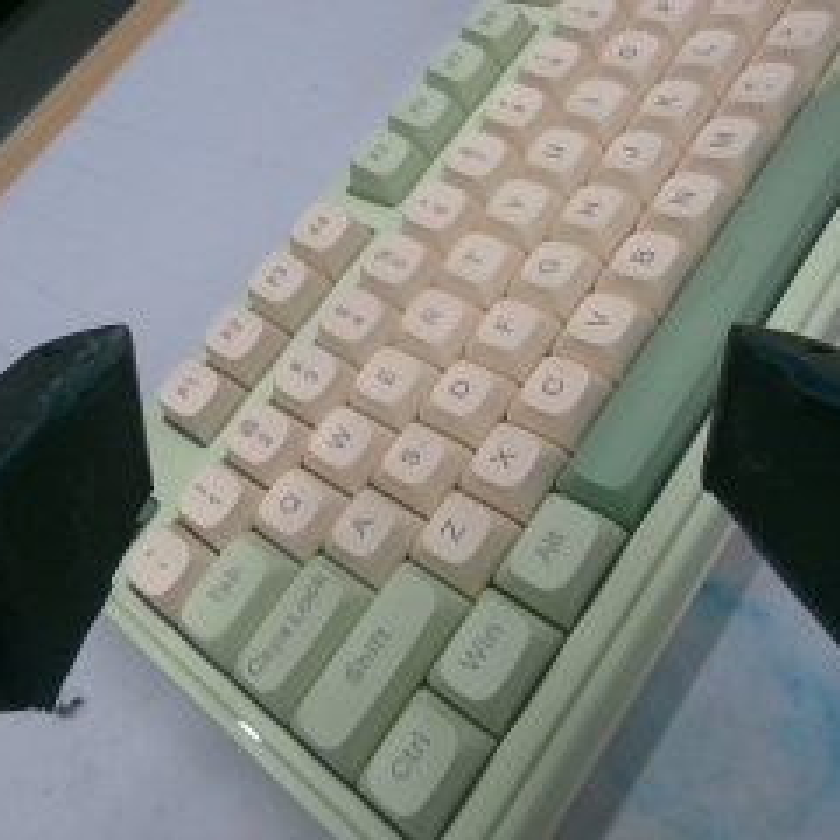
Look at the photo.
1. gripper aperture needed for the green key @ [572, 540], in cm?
1.6 cm.
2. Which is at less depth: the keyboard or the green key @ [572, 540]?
The green key.
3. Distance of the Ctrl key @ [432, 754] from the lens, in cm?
13.6 cm.
